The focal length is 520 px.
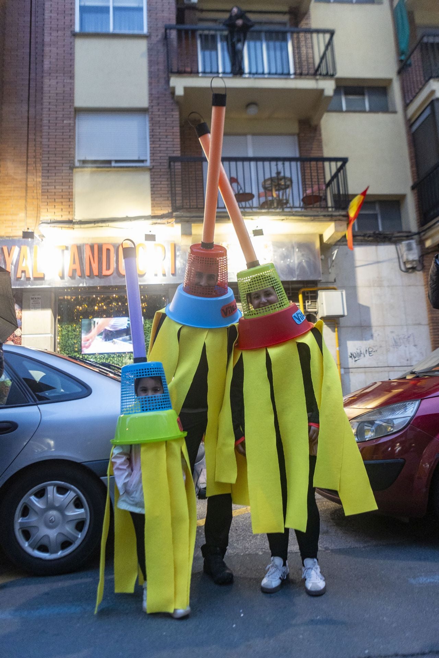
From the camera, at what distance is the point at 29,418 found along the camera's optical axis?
3443mm

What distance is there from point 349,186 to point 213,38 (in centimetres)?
476

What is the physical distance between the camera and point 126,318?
36.9 ft

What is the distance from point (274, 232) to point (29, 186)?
5449 millimetres

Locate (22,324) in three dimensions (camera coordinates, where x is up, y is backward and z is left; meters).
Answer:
(0.10, -10.84, 4.12)

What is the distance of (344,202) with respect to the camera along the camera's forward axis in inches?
460

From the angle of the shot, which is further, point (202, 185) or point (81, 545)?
point (202, 185)

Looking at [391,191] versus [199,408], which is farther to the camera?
[391,191]

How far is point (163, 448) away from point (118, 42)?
1165 cm

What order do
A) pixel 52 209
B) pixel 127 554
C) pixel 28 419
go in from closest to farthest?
1. pixel 127 554
2. pixel 28 419
3. pixel 52 209

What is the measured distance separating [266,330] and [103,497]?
5.02 ft

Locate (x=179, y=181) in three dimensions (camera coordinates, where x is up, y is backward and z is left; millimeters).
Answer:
(3188, -11180, 868)

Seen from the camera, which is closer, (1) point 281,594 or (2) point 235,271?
(1) point 281,594

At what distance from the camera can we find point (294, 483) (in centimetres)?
296

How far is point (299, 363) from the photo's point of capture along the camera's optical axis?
10.1ft

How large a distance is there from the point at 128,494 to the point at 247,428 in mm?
768

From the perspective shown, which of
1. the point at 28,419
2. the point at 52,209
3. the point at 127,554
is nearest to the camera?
the point at 127,554

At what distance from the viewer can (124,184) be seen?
11.1m

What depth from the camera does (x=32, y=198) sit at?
11.3 m

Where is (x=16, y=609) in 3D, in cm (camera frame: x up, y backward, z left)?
(-154, -284, 111)

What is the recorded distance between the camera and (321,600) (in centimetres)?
280

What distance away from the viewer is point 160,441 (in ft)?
8.72

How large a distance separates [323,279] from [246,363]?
9.00m
